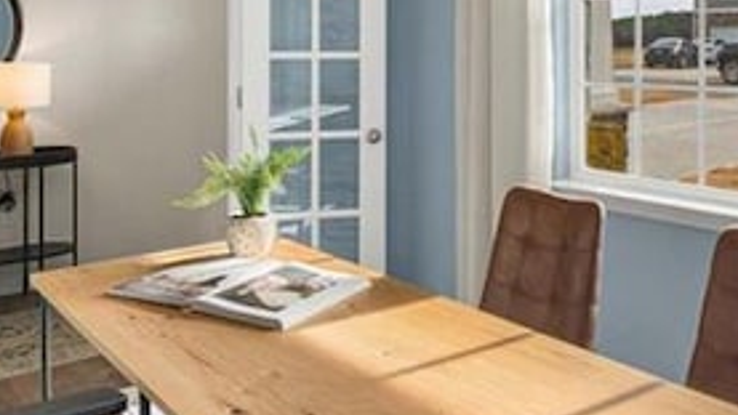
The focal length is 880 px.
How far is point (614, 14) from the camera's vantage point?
10.5 ft

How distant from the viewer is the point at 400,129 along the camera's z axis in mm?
4195

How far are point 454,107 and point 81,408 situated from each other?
2.67 meters

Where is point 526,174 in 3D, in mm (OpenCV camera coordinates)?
(615, -130, 3342)

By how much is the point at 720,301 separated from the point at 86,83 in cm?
424

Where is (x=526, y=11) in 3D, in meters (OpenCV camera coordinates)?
(0.61, -0.75, 3.28)

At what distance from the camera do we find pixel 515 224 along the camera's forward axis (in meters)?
2.30

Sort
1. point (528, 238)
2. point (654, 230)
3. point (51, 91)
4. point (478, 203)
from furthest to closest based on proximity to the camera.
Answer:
point (51, 91)
point (478, 203)
point (654, 230)
point (528, 238)

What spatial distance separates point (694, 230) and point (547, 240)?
0.90 meters

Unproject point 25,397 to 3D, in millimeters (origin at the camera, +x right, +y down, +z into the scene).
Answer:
(-1289, 716, 3536)

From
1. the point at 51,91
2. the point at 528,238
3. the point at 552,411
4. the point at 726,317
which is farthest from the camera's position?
the point at 51,91

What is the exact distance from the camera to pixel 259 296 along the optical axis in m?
1.91

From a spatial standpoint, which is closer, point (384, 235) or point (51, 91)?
point (384, 235)

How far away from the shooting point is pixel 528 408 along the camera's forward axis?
138 centimetres

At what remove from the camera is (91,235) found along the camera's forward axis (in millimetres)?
5349

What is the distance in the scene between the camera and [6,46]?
4935 millimetres

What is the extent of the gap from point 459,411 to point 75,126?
4.34 metres

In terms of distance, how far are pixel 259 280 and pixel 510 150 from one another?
164 centimetres

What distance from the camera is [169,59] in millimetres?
5504

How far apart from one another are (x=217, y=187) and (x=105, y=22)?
3397 mm

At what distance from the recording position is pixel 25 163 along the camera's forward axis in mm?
4753

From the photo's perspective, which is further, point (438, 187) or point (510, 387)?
point (438, 187)

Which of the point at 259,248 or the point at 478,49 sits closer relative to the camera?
the point at 259,248
